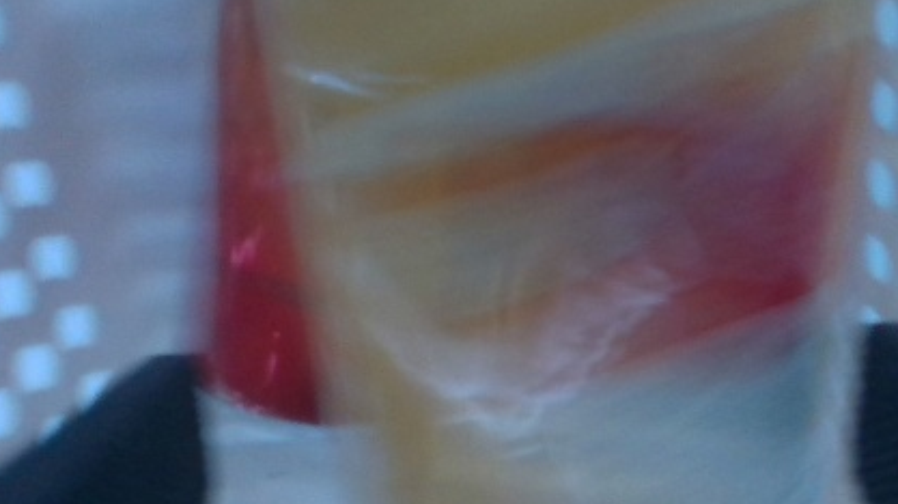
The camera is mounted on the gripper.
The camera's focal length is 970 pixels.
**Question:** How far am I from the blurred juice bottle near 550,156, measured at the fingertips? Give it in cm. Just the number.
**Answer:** 11.3

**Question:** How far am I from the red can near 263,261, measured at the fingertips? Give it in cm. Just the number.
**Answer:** 12.0

